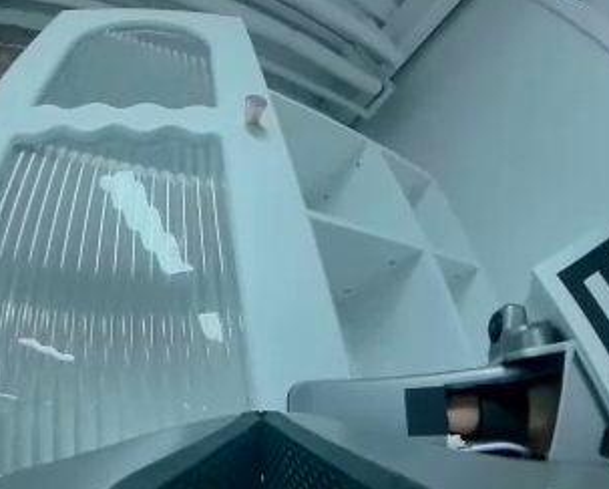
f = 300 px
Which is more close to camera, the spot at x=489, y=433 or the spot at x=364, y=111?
spot at x=489, y=433

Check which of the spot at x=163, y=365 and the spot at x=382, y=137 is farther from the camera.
spot at x=382, y=137

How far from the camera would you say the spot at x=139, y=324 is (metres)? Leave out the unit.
0.16

